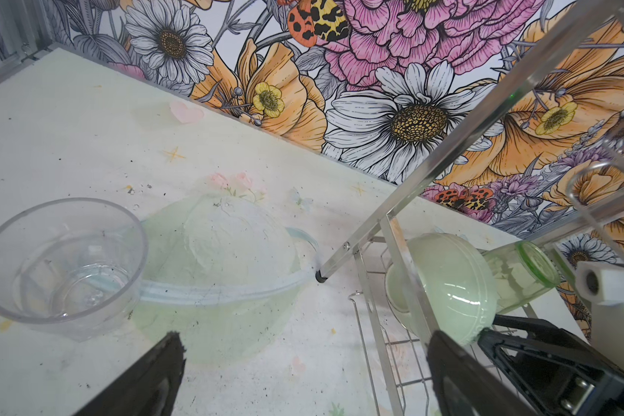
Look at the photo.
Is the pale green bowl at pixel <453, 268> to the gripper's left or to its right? right
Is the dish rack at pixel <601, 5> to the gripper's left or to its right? right
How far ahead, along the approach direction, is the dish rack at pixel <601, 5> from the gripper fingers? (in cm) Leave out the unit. 9.9
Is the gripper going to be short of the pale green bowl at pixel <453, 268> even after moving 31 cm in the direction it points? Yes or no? no
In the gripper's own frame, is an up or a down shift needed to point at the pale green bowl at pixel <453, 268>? down
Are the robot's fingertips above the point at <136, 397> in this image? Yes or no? yes
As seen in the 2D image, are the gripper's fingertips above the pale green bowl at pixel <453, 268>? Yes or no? no
